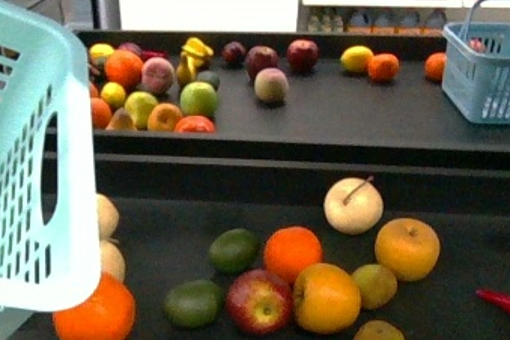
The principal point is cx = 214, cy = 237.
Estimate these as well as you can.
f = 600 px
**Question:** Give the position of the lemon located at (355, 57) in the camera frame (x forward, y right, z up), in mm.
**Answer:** (1682, 399, 505)

